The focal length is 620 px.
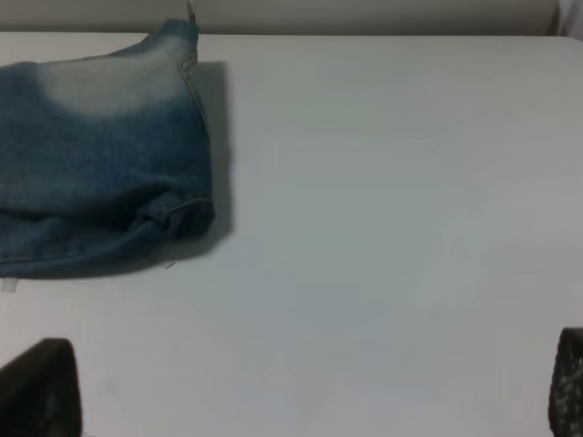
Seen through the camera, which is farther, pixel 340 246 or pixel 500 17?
pixel 500 17

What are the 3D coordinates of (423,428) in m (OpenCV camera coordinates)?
(0.083, 0.131, 0.390)

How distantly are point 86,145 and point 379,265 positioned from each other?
25.3 centimetres

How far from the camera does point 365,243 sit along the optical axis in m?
0.487

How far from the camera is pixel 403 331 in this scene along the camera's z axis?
0.435 metres

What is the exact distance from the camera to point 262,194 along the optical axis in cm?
52.1

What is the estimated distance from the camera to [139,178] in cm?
49.0

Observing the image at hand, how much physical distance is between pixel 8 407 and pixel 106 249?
1.286 ft

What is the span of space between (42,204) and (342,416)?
26.7cm

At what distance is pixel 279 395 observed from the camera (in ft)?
1.323

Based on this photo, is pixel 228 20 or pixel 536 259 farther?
pixel 228 20

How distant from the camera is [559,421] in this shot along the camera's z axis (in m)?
0.110

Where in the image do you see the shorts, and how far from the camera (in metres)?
[81,158], 0.499 metres

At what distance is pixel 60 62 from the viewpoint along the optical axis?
566 mm

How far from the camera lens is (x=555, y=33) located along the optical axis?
27.93 inches

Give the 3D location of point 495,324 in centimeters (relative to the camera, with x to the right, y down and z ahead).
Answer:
(14.3, 7.5, 43.9)

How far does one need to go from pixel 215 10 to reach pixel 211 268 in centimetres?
33.3

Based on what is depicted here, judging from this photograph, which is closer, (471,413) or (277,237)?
(471,413)
